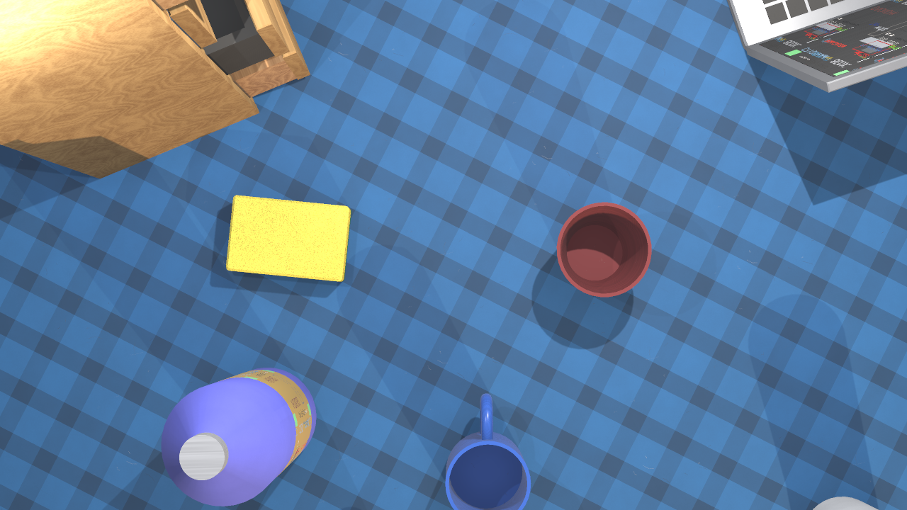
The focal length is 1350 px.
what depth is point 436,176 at 47.5 inches
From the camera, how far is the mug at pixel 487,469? 47.0 inches
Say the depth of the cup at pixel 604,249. 47.3 inches
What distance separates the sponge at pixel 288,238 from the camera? 46.3 inches
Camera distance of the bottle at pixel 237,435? 36.4 inches
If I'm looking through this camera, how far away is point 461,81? 47.6 inches
